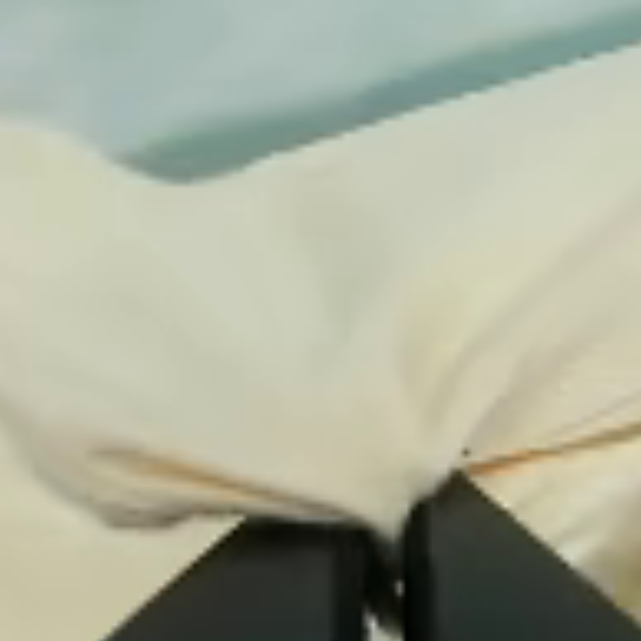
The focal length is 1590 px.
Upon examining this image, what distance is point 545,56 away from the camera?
0.48 metres

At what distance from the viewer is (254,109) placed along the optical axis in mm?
451

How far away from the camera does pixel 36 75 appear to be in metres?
0.43

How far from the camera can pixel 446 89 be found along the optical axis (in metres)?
0.47

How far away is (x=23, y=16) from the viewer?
0.42m

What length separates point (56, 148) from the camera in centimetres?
43.3

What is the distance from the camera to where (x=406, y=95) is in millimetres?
467

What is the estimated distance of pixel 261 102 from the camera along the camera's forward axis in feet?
1.48
